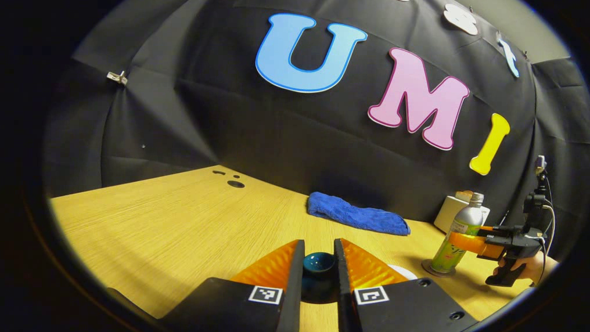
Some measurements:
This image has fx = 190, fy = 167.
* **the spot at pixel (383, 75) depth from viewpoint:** 0.54 m
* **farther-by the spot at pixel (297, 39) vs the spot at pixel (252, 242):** 0.22 m
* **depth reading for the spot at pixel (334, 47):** 0.52 m
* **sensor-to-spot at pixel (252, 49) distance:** 0.54 m
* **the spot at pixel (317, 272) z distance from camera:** 0.10 m
